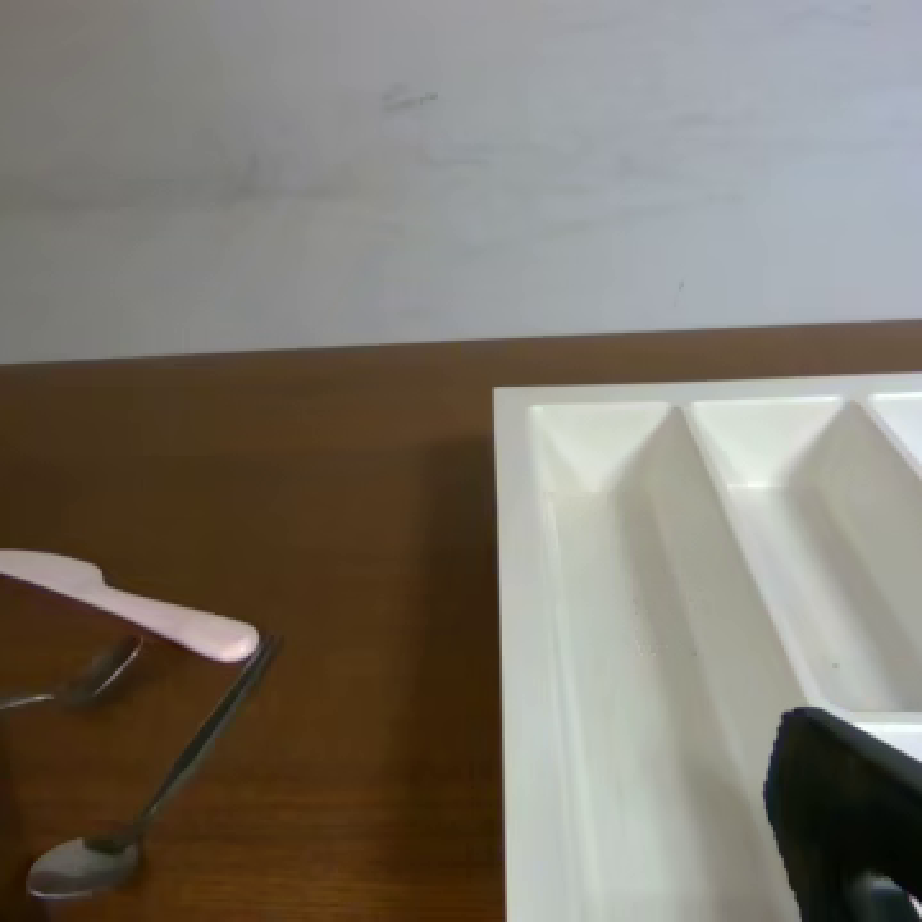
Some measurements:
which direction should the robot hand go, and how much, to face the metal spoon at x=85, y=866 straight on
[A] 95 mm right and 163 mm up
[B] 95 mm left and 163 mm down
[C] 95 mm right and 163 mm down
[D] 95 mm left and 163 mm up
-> B
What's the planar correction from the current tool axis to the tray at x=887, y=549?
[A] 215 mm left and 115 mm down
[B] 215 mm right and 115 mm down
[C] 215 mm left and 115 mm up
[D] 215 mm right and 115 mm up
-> B
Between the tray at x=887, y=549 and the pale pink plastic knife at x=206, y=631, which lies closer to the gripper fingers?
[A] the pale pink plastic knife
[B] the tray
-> A
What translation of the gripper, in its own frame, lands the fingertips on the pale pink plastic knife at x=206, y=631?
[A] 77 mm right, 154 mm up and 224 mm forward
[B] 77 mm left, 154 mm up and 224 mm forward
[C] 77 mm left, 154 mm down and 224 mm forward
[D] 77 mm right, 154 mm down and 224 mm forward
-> C
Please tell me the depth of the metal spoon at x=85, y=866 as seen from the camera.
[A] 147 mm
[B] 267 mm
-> B
